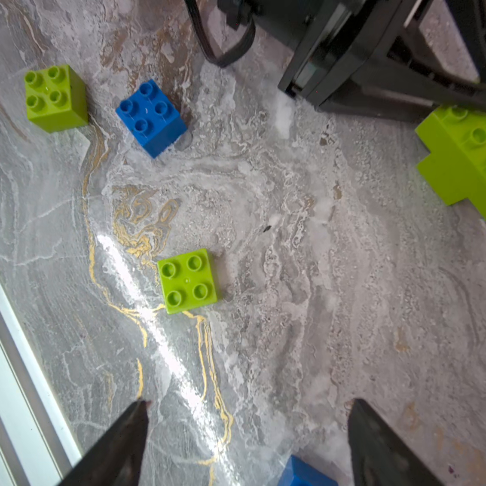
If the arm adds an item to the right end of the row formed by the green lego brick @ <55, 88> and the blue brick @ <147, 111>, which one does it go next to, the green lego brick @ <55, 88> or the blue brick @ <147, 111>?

the blue brick

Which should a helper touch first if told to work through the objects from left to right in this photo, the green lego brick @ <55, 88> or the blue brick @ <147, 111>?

the green lego brick

